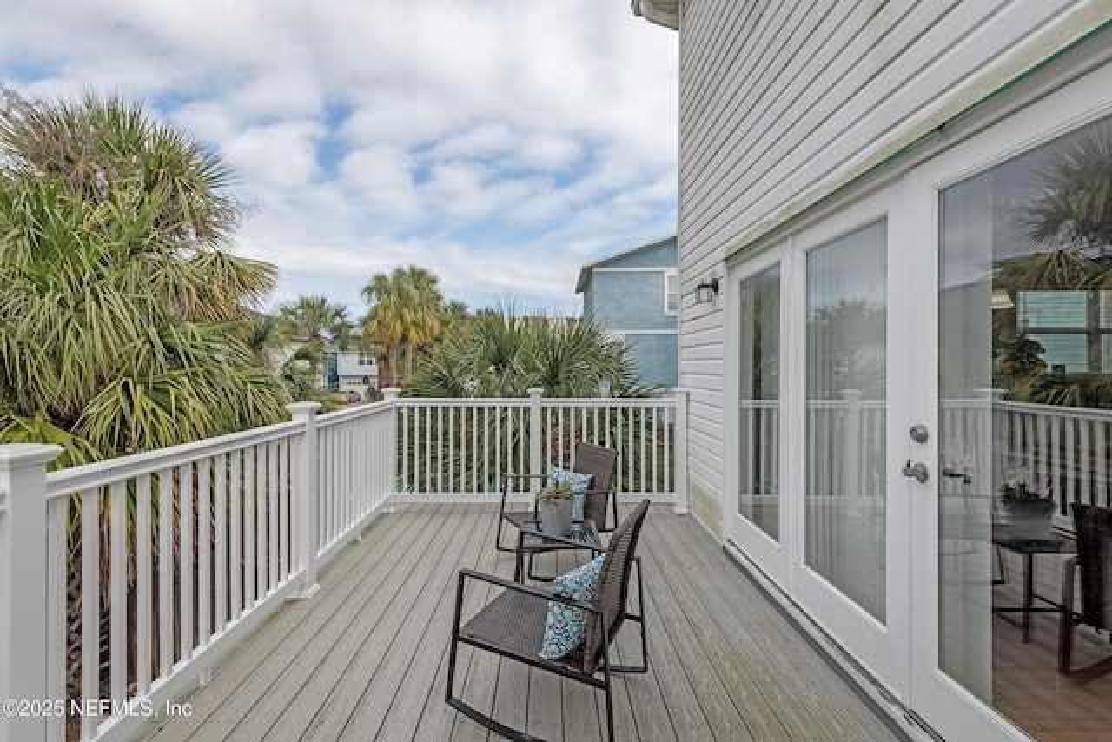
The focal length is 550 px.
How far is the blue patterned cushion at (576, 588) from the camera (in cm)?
202.3
